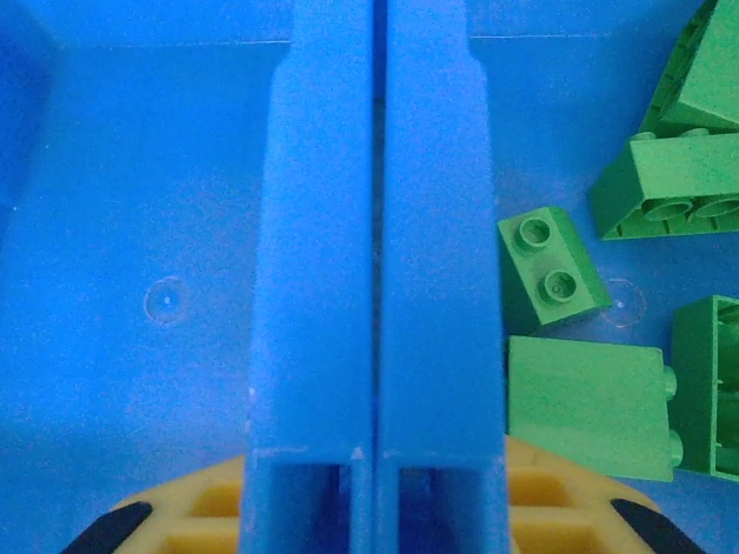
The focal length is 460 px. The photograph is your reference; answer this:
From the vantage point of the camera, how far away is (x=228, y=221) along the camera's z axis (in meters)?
0.161

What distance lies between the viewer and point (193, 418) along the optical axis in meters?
0.139

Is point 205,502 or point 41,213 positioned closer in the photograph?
point 205,502

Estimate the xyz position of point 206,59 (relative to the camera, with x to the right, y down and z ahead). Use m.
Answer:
(-0.061, -0.081, 0.171)

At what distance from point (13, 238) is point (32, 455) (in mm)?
72

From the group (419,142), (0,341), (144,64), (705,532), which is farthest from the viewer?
(144,64)

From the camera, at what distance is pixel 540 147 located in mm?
154

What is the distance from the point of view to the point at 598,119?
15.6cm

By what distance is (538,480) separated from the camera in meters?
0.070

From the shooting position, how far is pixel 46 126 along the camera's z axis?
6.46 inches

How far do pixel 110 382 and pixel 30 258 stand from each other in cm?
5.2

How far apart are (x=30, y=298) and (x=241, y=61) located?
0.362 ft

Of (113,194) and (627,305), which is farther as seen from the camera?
(113,194)

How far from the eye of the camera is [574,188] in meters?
0.149

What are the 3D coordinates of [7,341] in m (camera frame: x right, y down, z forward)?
(-0.118, 0.021, 0.149)

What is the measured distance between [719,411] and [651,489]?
0.029 meters

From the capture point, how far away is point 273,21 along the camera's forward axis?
0.543ft

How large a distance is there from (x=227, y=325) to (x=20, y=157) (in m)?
0.093

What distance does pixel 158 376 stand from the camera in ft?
0.482

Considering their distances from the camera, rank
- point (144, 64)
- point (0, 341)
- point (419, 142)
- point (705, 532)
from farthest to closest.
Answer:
1. point (144, 64)
2. point (0, 341)
3. point (705, 532)
4. point (419, 142)

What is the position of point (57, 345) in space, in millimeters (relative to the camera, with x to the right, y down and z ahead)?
(-104, 23, 152)

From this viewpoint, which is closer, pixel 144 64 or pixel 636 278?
pixel 636 278

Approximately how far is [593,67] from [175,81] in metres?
0.152
